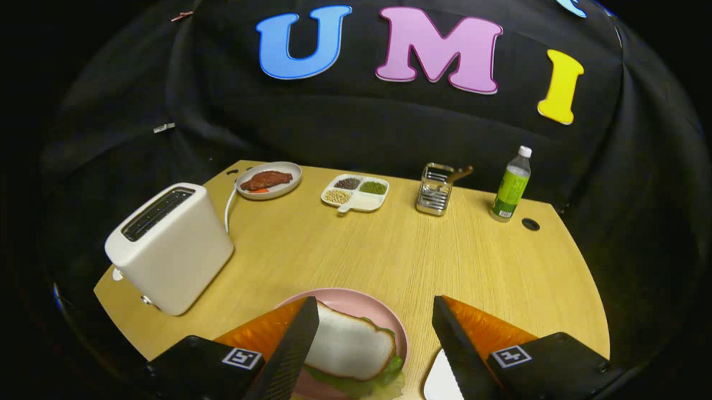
* **additional distance pixel (322, 124) beyond the wooden table at pixel (374, 252):** 29.4cm
* **pixel (235, 92) or pixel (467, 171) farther away:** pixel (235, 92)
* **pixel (322, 124) → the wooden table at pixel (374, 252) length:** 50.6cm
* **pixel (254, 106) depth estimate:** 72.6cm
* **pixel (303, 63) depth (from camera):** 59.4cm
* **distance between pixel (235, 92) and pixel (314, 105):** 34.6cm
